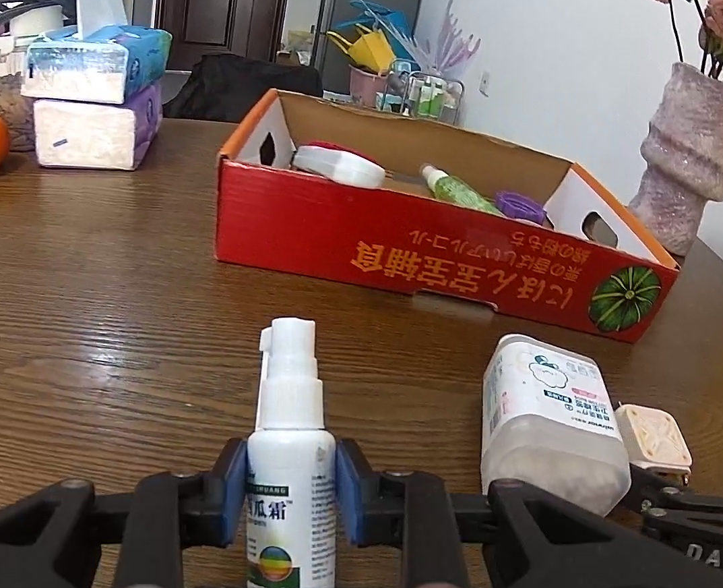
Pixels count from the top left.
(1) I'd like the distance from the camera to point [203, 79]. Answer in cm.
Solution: 161.0
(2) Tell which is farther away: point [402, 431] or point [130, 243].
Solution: point [130, 243]
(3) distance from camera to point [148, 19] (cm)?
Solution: 372.3
